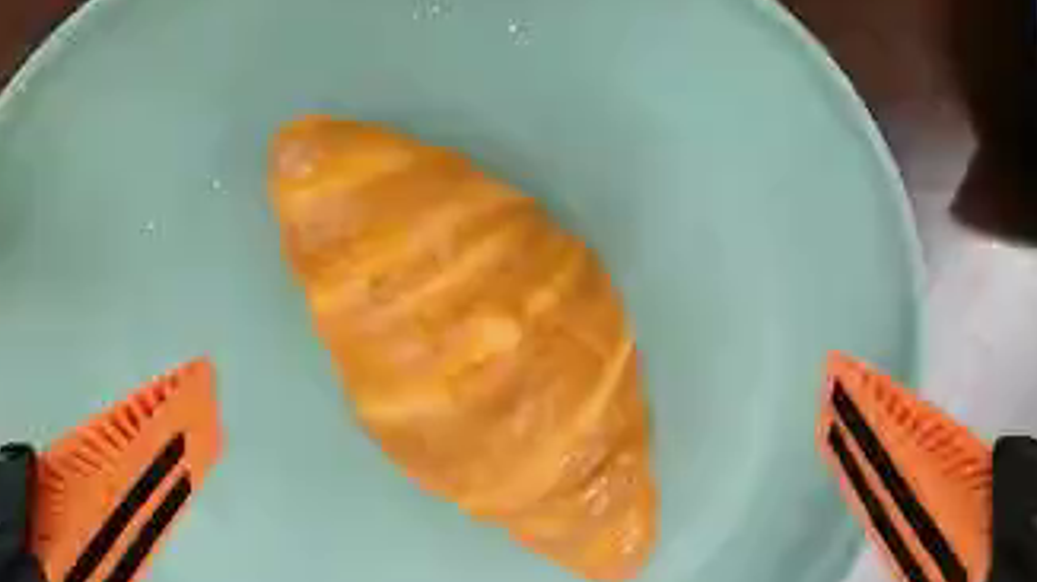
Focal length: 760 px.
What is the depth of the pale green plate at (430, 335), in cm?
20.2
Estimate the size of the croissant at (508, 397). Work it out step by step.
Actual size ≈ 13.0 cm
Opposite edges: (373, 125), (600, 580)
Size in pixels = √((600 − 373)² + (580 − 125)²) = 508 px
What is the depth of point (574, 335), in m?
0.169
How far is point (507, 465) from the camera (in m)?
0.171
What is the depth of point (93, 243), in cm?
18.9
